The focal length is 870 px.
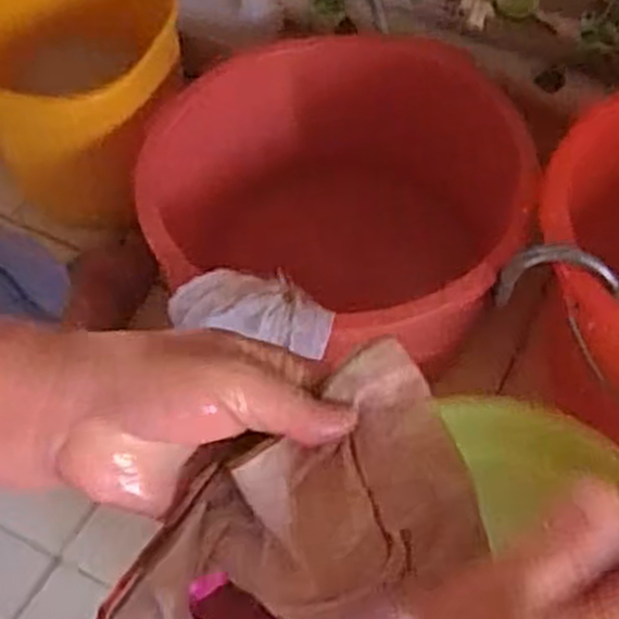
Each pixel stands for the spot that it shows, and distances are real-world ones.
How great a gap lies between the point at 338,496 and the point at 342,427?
0.085 feet

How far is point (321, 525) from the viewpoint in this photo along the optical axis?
1.071ft

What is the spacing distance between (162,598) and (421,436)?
12.1 centimetres

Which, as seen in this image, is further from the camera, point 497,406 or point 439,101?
point 439,101

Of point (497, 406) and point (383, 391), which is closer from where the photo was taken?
point (383, 391)

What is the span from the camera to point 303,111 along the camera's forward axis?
91.1 centimetres

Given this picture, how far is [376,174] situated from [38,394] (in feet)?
2.111

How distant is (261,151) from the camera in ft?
3.016

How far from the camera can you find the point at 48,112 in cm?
84.0

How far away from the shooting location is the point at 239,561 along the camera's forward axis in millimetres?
339

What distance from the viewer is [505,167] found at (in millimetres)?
893

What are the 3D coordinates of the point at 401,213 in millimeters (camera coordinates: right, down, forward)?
(99, -103, 916)

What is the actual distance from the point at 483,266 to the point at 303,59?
326mm

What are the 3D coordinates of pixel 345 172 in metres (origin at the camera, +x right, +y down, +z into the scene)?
(0.040, -0.147, 0.920)

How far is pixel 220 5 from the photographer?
3.158 feet

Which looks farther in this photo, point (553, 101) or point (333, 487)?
point (553, 101)

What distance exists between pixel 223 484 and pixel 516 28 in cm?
66.7

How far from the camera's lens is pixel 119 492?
0.327 meters

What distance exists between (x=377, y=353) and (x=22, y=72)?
0.824 meters

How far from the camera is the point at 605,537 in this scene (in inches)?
11.00

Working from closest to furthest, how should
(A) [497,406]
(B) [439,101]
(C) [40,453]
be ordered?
(C) [40,453], (A) [497,406], (B) [439,101]

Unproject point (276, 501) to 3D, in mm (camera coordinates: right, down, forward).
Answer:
(-11, 69, 320)

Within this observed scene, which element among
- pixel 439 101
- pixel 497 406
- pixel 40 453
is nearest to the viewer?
pixel 40 453
